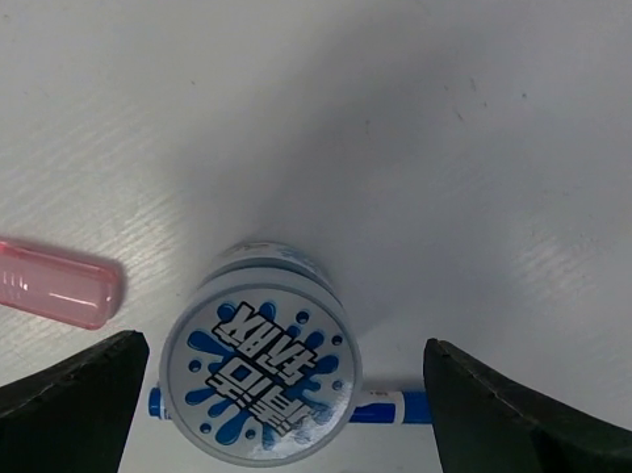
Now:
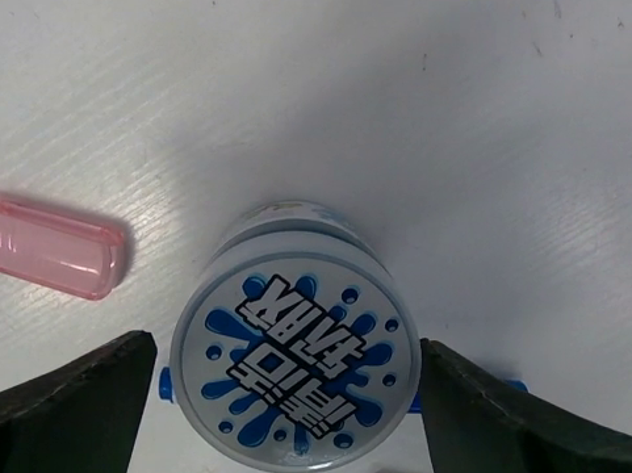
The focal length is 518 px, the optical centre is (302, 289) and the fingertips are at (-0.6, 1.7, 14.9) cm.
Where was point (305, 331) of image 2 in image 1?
[268, 347]
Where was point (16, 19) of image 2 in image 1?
[29, 97]
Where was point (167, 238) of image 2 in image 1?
[155, 275]
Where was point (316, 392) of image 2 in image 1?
[278, 396]
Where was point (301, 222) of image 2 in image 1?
[265, 260]
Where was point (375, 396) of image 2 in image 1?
[326, 399]
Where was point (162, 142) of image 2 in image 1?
[150, 195]
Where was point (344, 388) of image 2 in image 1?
[301, 393]
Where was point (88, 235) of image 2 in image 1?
[88, 274]
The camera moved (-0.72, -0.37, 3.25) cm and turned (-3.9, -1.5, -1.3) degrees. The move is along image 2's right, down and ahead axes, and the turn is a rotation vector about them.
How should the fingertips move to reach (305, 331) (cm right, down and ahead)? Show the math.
In image 1: (268, 347)
Lens distortion: small
With the camera's turn undone = (268, 347) rotated by (3.9, 1.5, 1.3) degrees = (281, 311)
Parallax in x = 281 - 305 = -24 px
Pixels from centre = 281 - 302 = -21 px
Depth = (focal length * move right - pixels from centre * move ahead) / parallax = (518 * (-0.72) - (-21) * 3.25) / (-24) = (-372.96 - (-68.25)) / (-24) = -304.71 / (-24) = 12.7 cm
Right of the camera = (x - centre x) * depth / focal length = (305 - 302) * 12.7 / 518 = 0.1 cm
Down from the camera = (y - centre y) * depth / focal length = (331 - 289) * 12.7 / 518 = 1.0 cm
From the fingertips = (right, down, depth) - fingertips = (0.1, 1.0, 12.7) - (-0.6, 1.7, 14.9) = (0.7, -0.7, -2.2) cm
Between the fingers? no
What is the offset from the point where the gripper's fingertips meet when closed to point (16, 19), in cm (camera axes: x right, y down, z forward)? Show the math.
In image 1: (29, 97)
Lens distortion: small
With the camera's turn undone = (29, 97) rotated by (3.9, 1.5, 1.3) degrees = (44, 53)
Parallax in y = 53 - 19 = 34 px
Pixels from centre = 53 - 289 = -236 px
Depth = (focal length * move down - pixels from centre * move ahead) / parallax = (518 * (-0.37) - (-236) * 3.25) / 34 = (-191.66 - (-767)) / 34 = 575.34 / 34 = 16.9 cm
Right of the camera ~ -9.5 cm
Down from the camera ~ -9.0 cm
From the fingertips = (right, down, depth) - fingertips = (-9.5, -9.0, 16.9) - (-0.6, 1.7, 14.9) = (-8.9, -10.7, 2.0) cm
Between the fingers? no
